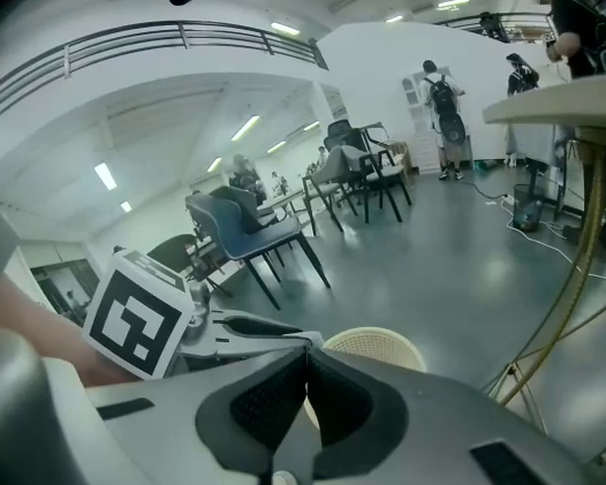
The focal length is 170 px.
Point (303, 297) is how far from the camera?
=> 3.6 feet
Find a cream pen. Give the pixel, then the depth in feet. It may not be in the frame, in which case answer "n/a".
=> n/a
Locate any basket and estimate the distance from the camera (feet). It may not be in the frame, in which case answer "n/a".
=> (380, 346), 1.3 feet
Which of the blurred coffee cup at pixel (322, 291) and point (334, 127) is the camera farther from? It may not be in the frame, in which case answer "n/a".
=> n/a
